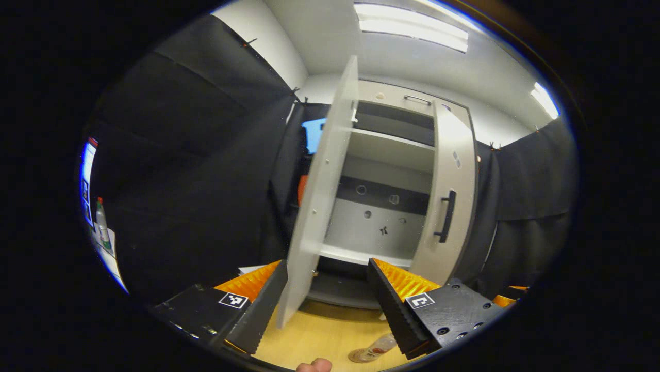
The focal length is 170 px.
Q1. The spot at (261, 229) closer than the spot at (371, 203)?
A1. No.

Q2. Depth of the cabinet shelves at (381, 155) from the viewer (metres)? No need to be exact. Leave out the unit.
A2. 0.65

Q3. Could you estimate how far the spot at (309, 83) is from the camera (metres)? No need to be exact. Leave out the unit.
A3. 2.06

